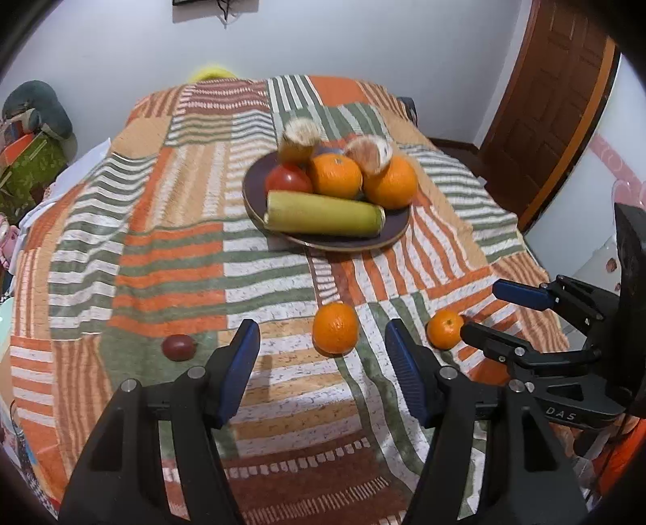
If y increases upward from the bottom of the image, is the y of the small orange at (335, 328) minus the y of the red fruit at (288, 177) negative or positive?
Negative
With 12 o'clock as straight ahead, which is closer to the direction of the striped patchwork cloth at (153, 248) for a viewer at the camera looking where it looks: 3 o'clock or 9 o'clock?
9 o'clock
